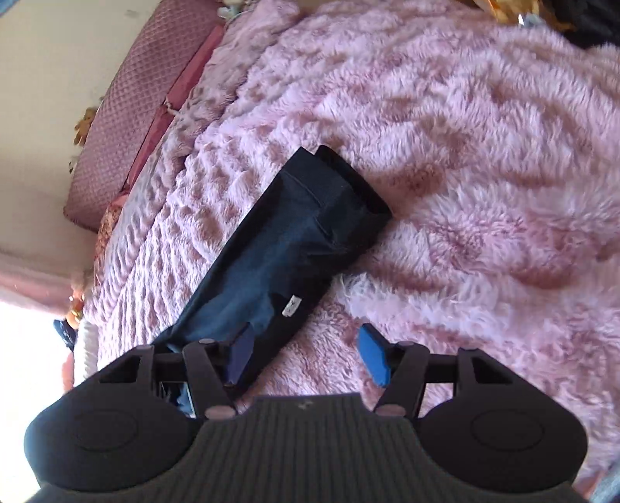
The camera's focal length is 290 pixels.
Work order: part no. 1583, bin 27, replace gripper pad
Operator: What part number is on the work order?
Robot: The part number on the work order is 1583.
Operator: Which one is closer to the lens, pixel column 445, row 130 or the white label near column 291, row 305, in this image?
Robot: pixel column 445, row 130
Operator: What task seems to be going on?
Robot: Folding or picking up clothing
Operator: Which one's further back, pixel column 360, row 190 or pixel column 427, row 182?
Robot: pixel column 360, row 190
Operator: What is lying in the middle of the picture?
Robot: A dark folded garment
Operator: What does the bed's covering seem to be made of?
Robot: Fluffy, fur-like fabric
